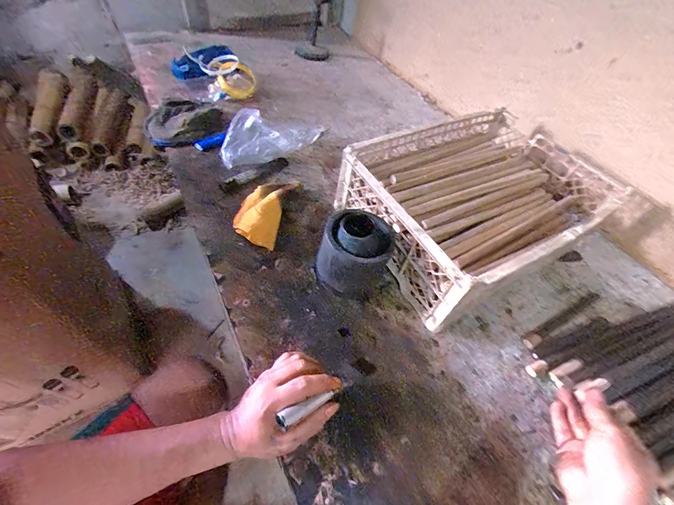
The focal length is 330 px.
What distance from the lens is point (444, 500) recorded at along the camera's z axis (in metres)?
0.379

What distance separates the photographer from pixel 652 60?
1.784ft

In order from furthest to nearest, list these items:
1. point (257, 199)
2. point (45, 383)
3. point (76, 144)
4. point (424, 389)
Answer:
point (76, 144) → point (45, 383) → point (257, 199) → point (424, 389)

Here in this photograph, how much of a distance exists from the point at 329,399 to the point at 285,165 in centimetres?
48.1

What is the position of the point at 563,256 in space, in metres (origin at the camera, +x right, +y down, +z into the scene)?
(0.430, 0.008, 0.631)

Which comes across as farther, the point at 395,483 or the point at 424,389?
the point at 424,389

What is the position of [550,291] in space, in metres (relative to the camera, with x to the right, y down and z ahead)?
(0.373, 0.068, 0.582)

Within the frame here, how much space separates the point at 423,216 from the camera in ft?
1.722

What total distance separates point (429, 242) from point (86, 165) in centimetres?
142.6

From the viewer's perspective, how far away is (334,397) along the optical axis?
371 mm

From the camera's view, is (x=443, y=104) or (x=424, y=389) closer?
(x=424, y=389)

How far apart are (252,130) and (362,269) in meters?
0.417

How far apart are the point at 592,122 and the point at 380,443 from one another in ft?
2.273

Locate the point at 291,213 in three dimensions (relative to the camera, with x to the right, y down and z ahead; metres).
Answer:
(-0.081, -0.071, 0.596)

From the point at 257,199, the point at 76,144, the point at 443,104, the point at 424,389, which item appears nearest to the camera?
the point at 424,389

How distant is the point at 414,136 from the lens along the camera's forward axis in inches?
24.29

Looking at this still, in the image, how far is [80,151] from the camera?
122.9cm

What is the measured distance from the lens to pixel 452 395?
453 millimetres

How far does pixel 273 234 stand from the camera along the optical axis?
549mm

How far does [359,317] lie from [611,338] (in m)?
0.395

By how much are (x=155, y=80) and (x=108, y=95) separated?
1.214 ft

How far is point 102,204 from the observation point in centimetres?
124.4
